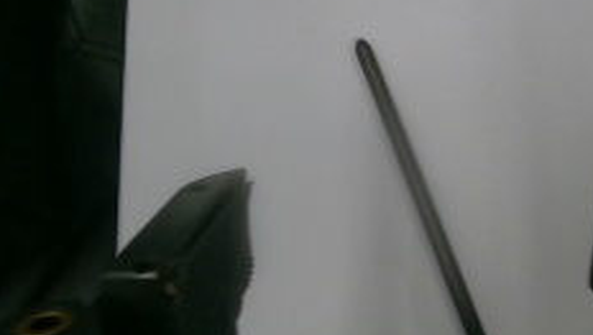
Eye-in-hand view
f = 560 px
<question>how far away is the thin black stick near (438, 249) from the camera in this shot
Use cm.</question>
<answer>17.3cm.</answer>
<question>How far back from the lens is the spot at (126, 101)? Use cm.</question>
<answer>20.2cm.</answer>
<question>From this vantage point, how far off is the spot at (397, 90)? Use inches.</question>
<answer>7.5in.</answer>
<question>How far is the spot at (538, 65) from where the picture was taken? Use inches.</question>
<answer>7.3in.</answer>
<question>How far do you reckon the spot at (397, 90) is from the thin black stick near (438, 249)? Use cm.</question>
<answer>5.6cm.</answer>
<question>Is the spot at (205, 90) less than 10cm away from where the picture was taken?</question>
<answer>Nope.</answer>
